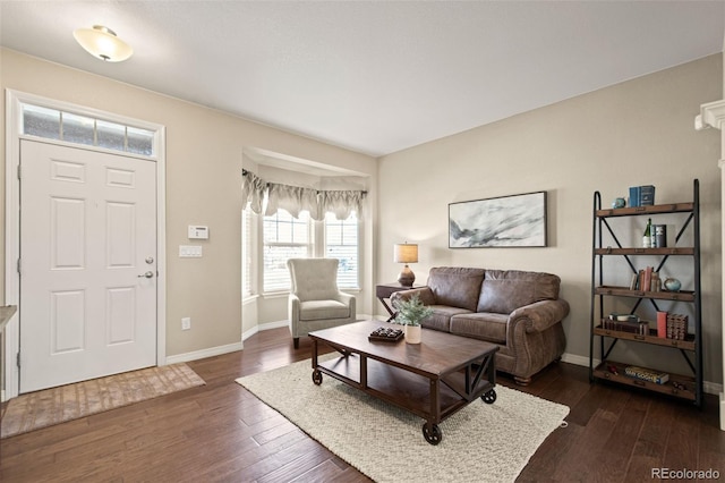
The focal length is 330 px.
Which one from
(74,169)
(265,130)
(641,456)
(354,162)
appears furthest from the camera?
(354,162)

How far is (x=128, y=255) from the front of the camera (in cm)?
315

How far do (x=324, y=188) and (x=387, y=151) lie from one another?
3.91 feet

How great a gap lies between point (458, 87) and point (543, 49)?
785 millimetres

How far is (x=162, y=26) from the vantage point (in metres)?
2.33

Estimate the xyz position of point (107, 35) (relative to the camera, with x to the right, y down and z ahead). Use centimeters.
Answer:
(-173, -139, 225)

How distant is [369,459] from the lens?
6.05ft

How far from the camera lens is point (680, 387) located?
2.49 meters

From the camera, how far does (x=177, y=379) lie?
2.99 m

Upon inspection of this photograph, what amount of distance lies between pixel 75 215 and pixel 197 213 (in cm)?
100

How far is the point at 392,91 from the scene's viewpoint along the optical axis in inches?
129

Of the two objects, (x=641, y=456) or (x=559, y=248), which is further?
(x=559, y=248)

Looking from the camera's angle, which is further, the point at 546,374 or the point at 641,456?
the point at 546,374

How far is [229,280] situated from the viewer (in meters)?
3.82

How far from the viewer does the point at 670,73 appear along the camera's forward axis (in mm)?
2885

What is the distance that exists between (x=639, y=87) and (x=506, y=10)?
5.91ft

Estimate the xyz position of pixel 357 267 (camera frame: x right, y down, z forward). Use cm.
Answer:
(-9, 43, 559)

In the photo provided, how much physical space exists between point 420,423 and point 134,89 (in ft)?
12.6

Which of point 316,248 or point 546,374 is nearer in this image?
point 546,374

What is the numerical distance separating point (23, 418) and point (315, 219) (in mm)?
3828

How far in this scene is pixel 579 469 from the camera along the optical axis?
1.76 meters

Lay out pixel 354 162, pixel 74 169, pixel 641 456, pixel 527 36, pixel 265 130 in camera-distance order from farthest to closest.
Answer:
pixel 354 162
pixel 265 130
pixel 74 169
pixel 527 36
pixel 641 456

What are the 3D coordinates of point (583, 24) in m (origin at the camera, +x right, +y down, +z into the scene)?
(1.54, -1.51, 2.31)
